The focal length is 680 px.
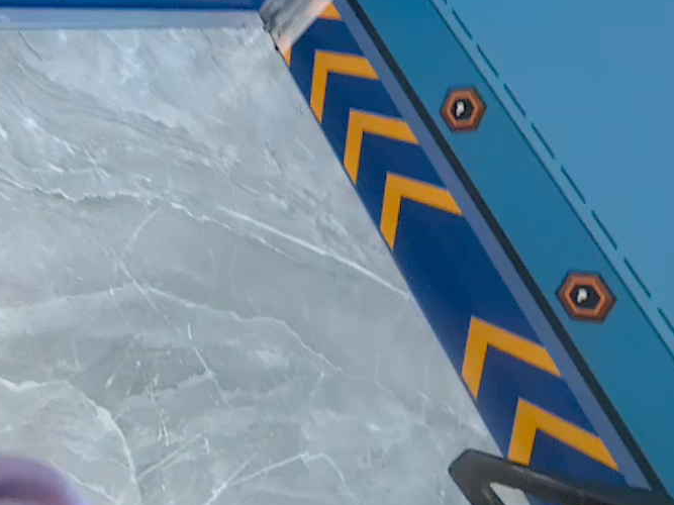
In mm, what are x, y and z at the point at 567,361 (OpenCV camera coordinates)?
(199, 93, 768)

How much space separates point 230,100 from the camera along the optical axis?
709mm

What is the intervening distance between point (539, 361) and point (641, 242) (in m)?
0.142

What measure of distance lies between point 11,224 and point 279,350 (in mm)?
248

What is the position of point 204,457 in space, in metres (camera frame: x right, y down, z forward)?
(-0.098, 0.140, 0.505)

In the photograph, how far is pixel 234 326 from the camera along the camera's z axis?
1.901 ft

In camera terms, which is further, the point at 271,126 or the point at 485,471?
the point at 271,126

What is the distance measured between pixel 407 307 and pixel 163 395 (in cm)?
30.9

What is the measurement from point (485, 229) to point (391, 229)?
10.4cm

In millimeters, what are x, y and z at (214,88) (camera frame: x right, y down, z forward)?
(-126, -160, 700)

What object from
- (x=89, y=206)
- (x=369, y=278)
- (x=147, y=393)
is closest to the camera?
(x=147, y=393)

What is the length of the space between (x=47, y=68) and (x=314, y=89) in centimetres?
38.4

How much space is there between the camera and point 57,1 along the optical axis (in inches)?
24.45

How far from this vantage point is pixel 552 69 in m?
0.726

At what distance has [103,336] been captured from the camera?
0.486 metres

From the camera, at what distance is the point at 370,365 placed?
0.668 m

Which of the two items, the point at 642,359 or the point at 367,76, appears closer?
the point at 642,359

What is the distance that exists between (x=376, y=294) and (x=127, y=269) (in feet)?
0.897

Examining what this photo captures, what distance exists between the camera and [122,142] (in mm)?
582

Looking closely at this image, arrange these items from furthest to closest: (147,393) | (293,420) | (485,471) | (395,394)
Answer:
(395,394)
(293,420)
(147,393)
(485,471)

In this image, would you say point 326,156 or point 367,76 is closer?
point 326,156

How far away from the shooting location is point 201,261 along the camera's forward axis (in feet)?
1.918

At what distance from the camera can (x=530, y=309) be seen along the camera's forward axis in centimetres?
78.0
